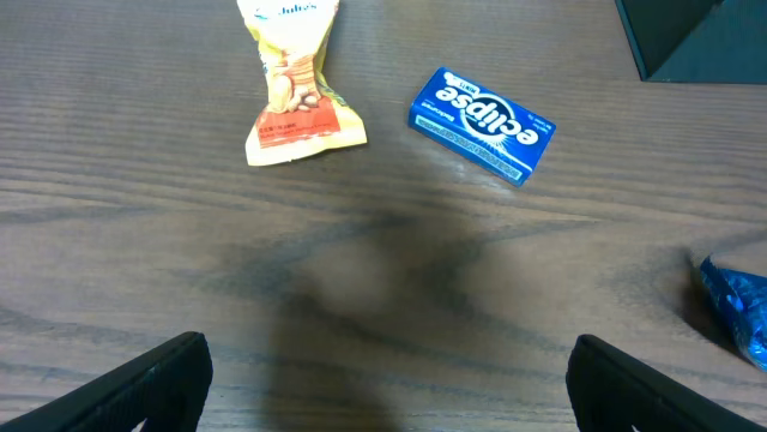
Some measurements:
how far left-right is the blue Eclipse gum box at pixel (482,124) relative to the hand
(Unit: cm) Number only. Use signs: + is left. -5.3
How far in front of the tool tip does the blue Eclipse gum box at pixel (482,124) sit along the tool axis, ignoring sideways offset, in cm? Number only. 14.5
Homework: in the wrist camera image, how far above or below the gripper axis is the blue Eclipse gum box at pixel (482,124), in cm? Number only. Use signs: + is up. 2.3
